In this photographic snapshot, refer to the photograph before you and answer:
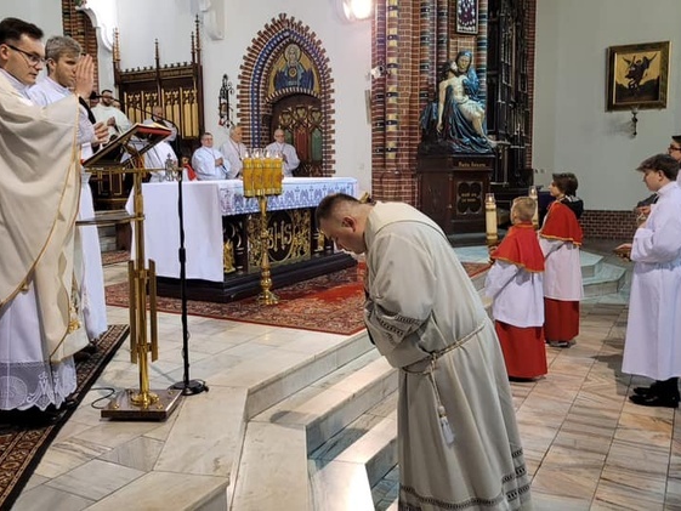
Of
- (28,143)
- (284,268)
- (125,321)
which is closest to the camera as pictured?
(28,143)

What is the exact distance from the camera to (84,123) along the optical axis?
299 centimetres

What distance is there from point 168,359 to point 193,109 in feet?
28.9

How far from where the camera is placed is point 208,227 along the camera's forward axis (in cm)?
593

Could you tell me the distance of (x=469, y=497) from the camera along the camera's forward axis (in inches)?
90.5

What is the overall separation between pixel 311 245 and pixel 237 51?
560 centimetres

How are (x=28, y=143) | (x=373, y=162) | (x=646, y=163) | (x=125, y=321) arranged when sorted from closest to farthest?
(x=28, y=143) < (x=646, y=163) < (x=125, y=321) < (x=373, y=162)

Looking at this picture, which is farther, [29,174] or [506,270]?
[506,270]

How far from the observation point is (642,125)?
13234 mm

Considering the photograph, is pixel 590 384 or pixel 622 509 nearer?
pixel 622 509

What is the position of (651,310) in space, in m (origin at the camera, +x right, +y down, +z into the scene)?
(2.12, 0.37, 4.57)

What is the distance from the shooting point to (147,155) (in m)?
8.77

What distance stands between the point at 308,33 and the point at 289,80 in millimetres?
943

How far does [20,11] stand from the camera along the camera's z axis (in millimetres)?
11199

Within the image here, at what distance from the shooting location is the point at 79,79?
3.15 m

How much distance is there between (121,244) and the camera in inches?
396

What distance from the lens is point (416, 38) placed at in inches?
404

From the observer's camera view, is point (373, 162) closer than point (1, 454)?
No

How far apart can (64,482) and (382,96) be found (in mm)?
8735

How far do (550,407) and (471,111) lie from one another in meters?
6.41

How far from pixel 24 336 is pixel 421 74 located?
341 inches

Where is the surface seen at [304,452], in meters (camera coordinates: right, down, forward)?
(-0.17, 0.93, 3.06)

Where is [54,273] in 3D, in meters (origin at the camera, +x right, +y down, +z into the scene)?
(-1.28, 0.08, 2.80)
